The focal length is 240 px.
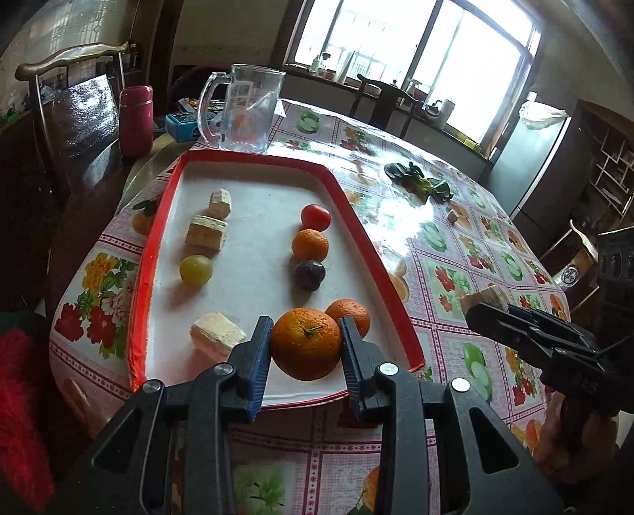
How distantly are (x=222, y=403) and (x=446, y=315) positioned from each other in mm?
267

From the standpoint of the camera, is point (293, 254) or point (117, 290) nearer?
point (117, 290)

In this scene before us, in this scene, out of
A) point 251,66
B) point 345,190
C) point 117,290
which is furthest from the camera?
point 345,190

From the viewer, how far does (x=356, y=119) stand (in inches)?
54.77

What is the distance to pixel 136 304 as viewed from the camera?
0.131m

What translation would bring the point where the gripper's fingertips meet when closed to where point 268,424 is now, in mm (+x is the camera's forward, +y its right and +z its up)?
(2, -24, -74)

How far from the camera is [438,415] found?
0.063m

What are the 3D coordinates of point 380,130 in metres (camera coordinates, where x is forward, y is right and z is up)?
(0.566, 0.202, 0.346)

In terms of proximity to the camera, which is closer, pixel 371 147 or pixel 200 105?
pixel 200 105

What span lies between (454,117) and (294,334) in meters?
2.088

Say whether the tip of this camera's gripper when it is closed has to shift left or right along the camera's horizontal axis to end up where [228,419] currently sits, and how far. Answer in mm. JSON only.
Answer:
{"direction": "left", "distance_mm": 25}

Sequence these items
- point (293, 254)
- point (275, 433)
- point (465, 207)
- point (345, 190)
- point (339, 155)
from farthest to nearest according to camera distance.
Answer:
point (465, 207), point (339, 155), point (345, 190), point (293, 254), point (275, 433)

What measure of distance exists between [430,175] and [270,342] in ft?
1.966

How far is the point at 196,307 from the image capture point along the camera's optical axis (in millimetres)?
174

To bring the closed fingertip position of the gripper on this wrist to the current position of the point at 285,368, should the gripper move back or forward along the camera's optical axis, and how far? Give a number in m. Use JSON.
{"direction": "back", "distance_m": 0.027}

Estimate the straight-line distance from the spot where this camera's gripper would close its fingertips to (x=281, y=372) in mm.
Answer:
57

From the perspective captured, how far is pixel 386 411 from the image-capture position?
6.5 cm

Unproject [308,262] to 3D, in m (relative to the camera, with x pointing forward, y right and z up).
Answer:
(0.212, 0.003, -0.002)

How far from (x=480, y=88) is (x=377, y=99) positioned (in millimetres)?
974

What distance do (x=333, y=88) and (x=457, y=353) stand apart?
5.411 feet

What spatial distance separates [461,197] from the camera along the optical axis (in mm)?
524

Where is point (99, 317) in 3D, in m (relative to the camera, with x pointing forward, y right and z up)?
(0.140, -0.164, -0.046)

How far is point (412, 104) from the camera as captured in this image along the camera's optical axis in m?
1.270

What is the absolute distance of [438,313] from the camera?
0.810 feet

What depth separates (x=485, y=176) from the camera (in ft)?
4.922

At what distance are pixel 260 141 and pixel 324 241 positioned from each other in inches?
8.80
